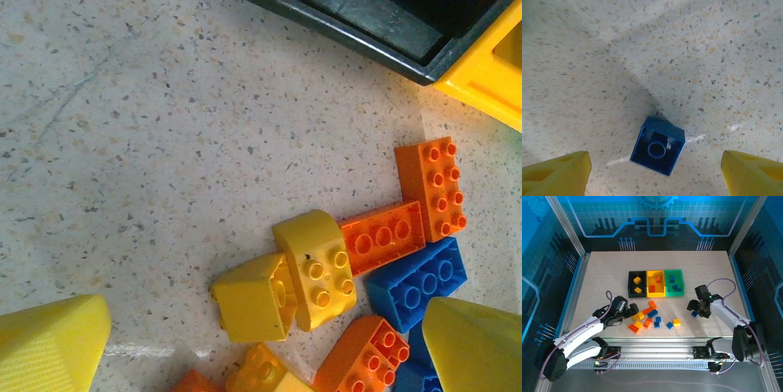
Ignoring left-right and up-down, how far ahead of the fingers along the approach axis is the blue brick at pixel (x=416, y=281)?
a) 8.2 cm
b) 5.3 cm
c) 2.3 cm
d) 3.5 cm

a) 8.2 cm

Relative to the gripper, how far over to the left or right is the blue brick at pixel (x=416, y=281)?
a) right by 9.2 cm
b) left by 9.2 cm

a) right by 9.2 cm

